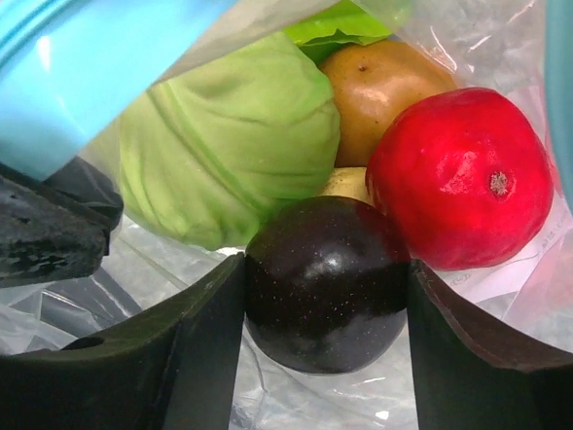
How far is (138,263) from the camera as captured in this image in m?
0.277

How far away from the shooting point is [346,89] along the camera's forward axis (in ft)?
0.621

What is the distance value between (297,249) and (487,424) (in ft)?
0.264

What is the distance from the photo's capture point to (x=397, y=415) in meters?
0.297

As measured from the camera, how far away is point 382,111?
0.187 meters

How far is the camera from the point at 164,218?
0.161 m

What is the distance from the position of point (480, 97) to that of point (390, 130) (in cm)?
3.4

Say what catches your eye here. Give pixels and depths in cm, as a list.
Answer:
- dark purple fruit (326,274): 12.8 cm
- green cabbage (226,147): 14.9 cm
- red fruit (460,176): 13.4 cm
- brownish-yellow fruit (381,79): 18.7 cm

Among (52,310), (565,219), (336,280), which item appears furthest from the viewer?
(52,310)

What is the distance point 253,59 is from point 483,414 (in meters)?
0.130

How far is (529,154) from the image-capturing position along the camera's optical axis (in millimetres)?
136

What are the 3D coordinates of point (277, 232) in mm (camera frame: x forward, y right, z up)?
(139, -2, -6)

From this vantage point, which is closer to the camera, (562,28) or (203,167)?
(203,167)

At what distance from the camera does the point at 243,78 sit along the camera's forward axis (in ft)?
0.489

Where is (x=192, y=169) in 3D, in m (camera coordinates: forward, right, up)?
(0.153, -0.032, 0.016)

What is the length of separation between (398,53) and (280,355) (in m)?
0.144

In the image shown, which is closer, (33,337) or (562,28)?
(562,28)

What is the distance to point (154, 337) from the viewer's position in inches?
3.17
